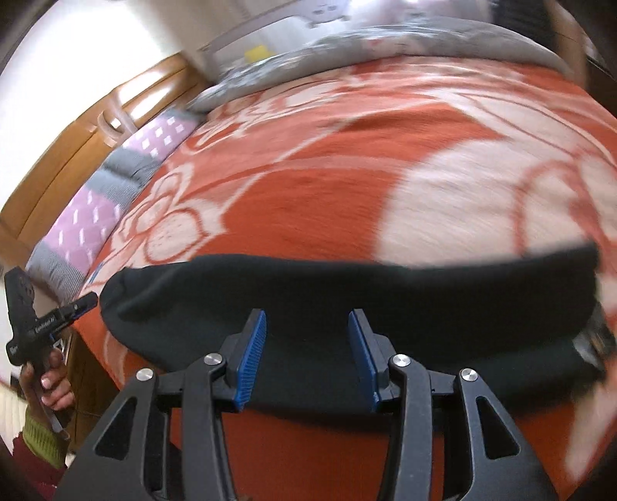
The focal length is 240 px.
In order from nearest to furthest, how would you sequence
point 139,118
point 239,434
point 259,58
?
point 239,434 < point 139,118 < point 259,58

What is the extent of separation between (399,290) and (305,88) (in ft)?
2.65

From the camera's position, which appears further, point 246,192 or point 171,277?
point 246,192

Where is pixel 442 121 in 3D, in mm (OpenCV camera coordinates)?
(226, -219, 297)

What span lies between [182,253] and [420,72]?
29.31 inches

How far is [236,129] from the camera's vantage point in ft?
2.23

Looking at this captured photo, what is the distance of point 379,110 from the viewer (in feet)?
1.26

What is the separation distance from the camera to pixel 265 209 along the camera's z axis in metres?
0.34

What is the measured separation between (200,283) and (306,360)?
0.15 m

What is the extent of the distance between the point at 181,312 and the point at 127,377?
0.18m

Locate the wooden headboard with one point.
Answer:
(100, 115)

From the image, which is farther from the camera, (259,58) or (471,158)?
(259,58)

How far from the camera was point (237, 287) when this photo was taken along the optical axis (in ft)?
0.72

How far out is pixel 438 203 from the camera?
217 mm

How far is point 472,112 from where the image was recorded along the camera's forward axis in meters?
0.28

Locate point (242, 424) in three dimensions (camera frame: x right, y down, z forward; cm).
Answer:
(-5.6, 15.2, 16.7)

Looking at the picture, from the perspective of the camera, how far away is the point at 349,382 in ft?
0.48

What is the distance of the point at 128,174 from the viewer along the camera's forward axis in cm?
82.2
